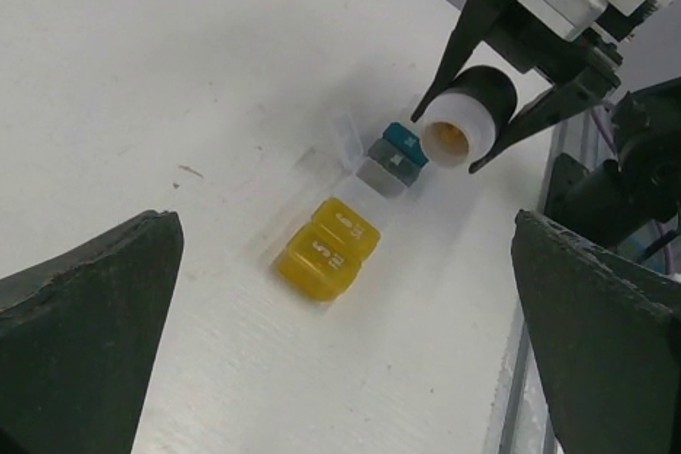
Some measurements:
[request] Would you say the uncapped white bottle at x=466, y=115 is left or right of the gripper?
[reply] right
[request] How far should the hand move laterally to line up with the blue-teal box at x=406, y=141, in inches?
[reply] right by 1.8
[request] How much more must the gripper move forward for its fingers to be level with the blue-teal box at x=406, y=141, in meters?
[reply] 0.205
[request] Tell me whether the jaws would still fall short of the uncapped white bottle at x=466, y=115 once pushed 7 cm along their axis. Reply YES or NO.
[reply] YES
